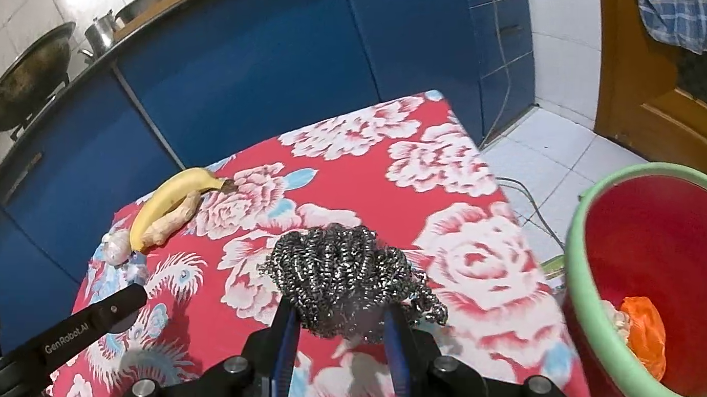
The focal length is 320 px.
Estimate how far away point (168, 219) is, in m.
0.336
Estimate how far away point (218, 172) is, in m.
0.404
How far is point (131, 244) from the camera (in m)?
0.325
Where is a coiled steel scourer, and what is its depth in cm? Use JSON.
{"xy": [344, 275], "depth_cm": 11.2}
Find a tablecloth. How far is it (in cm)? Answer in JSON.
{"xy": [472, 255], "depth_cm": 19.8}
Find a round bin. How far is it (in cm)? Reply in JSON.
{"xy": [600, 321], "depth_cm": 14.1}
